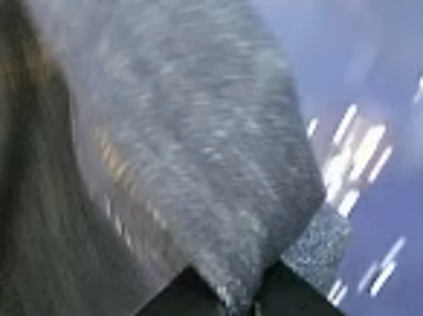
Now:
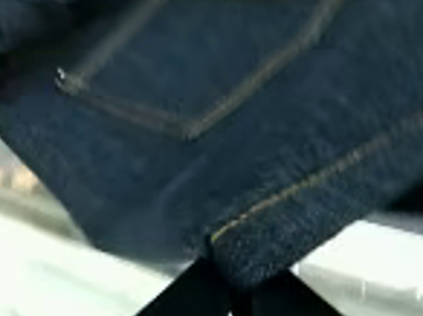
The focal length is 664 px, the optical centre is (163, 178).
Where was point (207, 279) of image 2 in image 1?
on the gripper
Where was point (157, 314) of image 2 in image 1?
on the gripper
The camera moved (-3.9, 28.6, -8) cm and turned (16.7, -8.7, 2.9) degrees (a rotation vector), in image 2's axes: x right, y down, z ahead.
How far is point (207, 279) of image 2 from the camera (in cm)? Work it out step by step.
Match in image 1: it moves with the camera, so can't triangulate
Depth ≈ 13.7 cm
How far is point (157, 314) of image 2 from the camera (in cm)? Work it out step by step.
Match in image 1: it moves with the camera, so can't triangulate
Depth ≈ 12.0 cm
